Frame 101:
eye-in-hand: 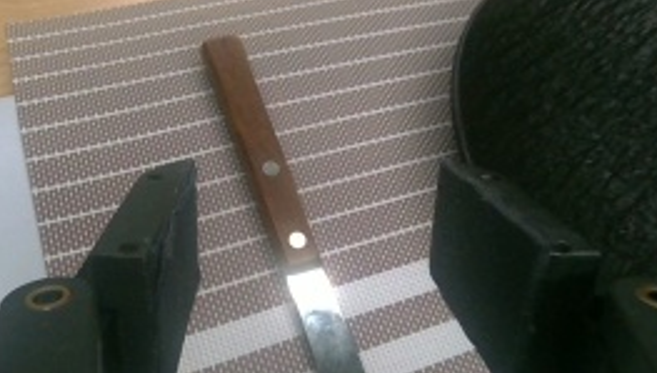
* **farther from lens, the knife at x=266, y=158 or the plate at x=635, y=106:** plate
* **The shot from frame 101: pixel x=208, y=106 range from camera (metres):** 0.210
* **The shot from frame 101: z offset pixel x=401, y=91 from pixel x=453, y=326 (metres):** 0.044
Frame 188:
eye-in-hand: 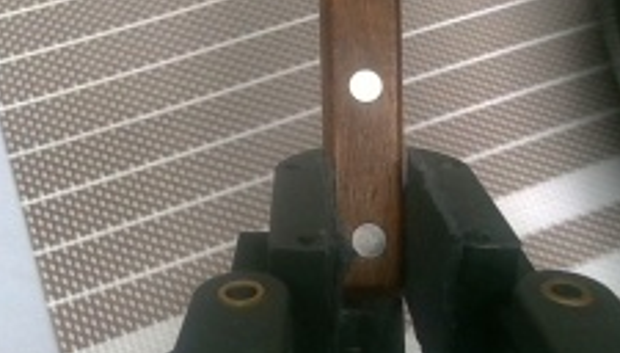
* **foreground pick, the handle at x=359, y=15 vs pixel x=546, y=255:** handle at x=359, y=15
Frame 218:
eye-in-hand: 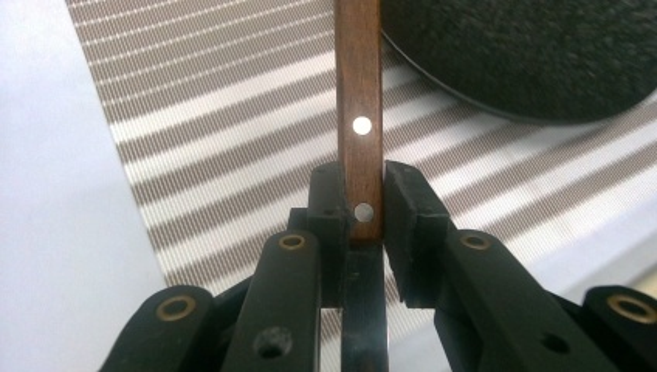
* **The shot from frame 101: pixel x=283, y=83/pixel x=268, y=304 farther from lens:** pixel x=283, y=83
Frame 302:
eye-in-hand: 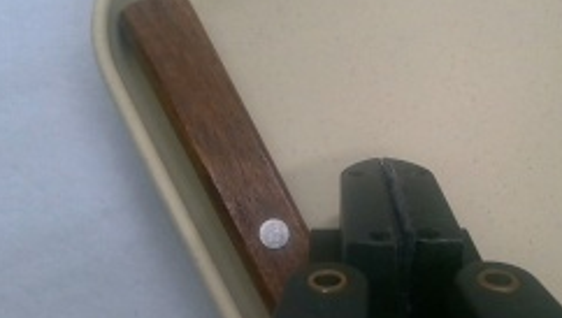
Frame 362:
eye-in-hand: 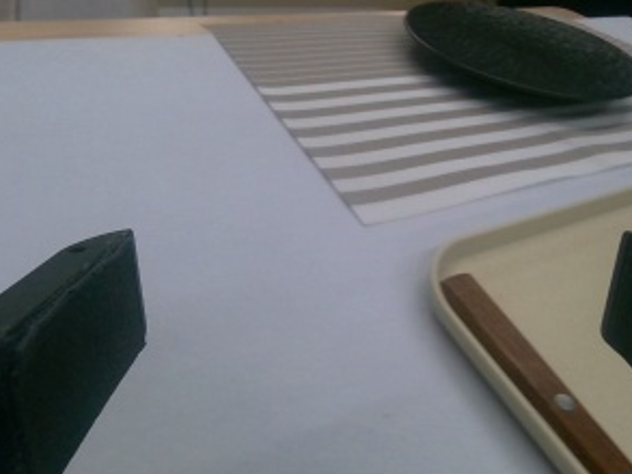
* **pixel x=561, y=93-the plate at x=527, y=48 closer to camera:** pixel x=561, y=93
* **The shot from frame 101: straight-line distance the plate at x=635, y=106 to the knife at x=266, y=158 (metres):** 0.160
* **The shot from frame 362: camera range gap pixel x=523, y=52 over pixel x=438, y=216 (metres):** 0.181
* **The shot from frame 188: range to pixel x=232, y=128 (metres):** 0.154
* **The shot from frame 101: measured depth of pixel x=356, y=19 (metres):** 0.249
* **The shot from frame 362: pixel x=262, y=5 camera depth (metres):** 1.546
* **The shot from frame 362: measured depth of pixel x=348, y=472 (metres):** 0.145
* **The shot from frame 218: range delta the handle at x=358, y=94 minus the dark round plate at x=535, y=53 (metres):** -0.097
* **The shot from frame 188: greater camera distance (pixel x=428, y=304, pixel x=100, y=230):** pixel x=100, y=230
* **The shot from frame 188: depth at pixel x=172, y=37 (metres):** 0.159
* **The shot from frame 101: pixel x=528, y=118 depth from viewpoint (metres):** 0.224
